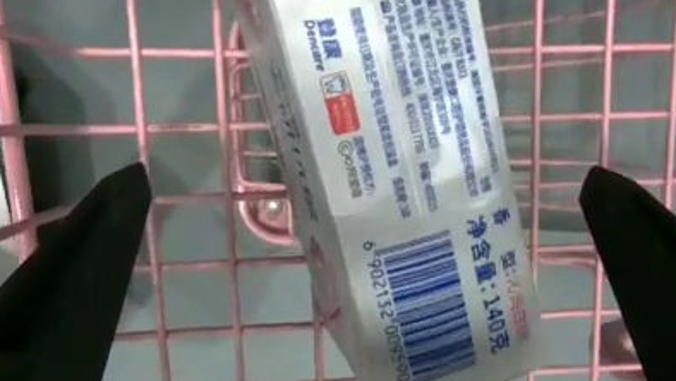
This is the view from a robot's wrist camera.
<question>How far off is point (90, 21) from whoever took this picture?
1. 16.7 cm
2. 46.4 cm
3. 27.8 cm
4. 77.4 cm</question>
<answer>4</answer>
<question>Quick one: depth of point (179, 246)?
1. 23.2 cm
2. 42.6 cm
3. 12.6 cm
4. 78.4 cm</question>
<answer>4</answer>
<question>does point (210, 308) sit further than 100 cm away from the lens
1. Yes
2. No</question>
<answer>2</answer>
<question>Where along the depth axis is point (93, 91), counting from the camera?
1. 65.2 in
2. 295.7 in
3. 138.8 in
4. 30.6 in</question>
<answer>4</answer>
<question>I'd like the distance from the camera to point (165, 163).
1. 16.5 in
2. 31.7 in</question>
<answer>2</answer>
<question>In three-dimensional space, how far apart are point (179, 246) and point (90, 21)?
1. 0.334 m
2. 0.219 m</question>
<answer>1</answer>
